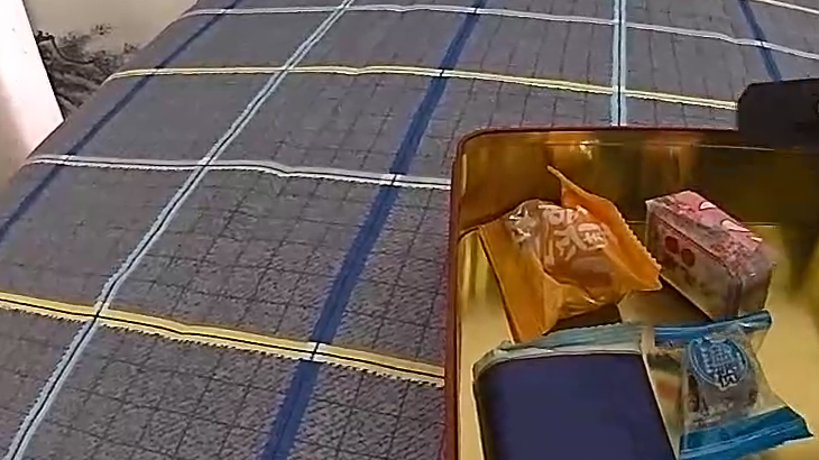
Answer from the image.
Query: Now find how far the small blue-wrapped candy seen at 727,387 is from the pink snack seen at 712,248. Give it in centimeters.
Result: Roughly 5.4 cm.
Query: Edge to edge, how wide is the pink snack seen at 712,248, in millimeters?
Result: Roughly 35 mm.
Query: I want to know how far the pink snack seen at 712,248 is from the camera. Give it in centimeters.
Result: Roughly 23.5 cm.
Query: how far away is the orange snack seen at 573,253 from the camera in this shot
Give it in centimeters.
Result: Roughly 23.6 cm.
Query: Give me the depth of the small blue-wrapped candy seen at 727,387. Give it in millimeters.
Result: Roughly 208 mm.
